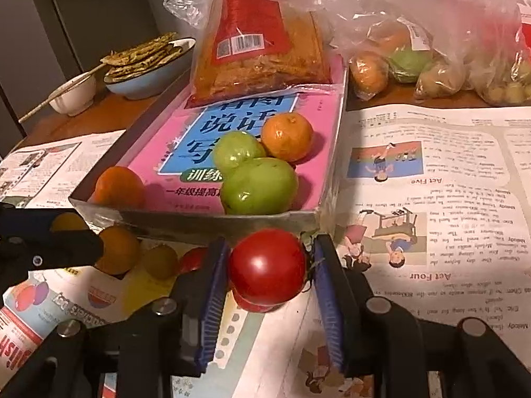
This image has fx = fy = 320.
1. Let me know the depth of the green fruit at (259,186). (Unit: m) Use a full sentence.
Along the camera's viewing axis, the green fruit at (259,186) is 0.197 m out.
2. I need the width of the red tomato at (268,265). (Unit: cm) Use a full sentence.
The true width of the red tomato at (268,265) is 2.9 cm.
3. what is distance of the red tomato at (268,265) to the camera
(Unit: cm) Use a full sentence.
In camera coordinates, the red tomato at (268,265) has a depth of 10.6 cm.
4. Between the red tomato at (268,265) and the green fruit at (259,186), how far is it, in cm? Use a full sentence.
Going straight from the green fruit at (259,186) to the red tomato at (268,265) covers 9.4 cm.
